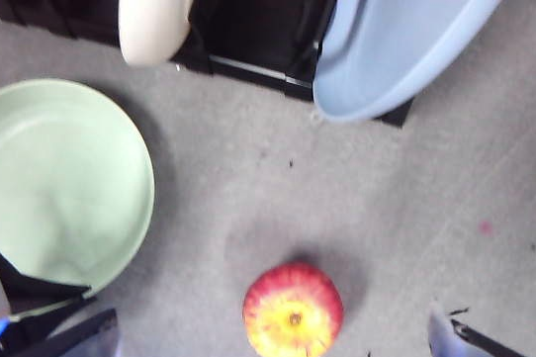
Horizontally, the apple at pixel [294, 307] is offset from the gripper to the right.
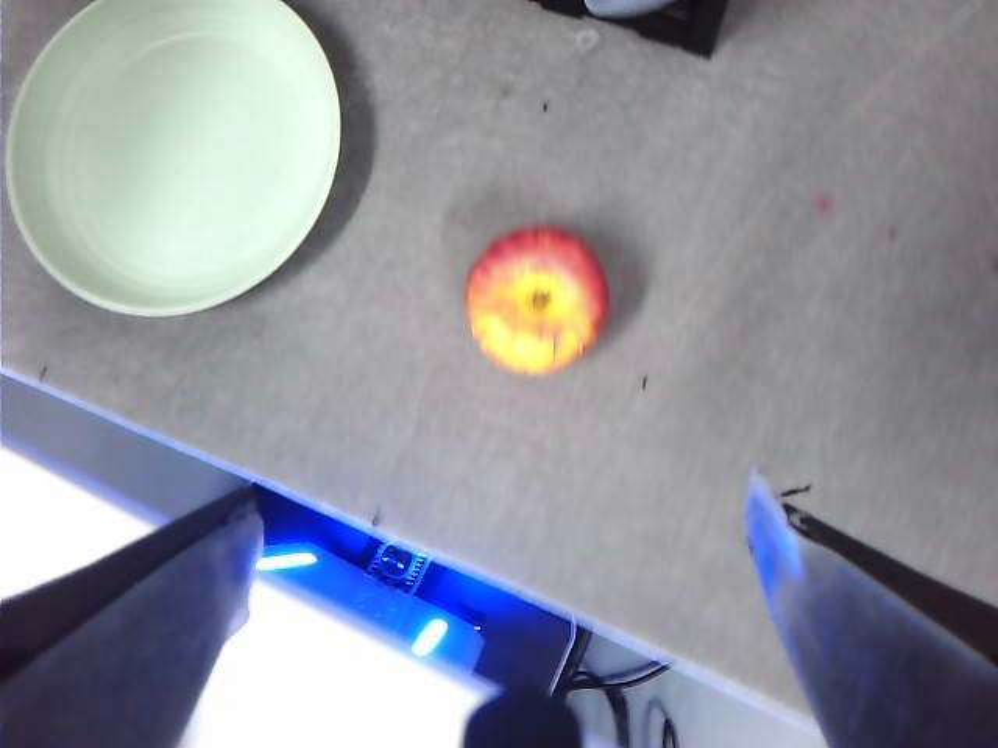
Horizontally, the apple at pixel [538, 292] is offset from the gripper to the right.
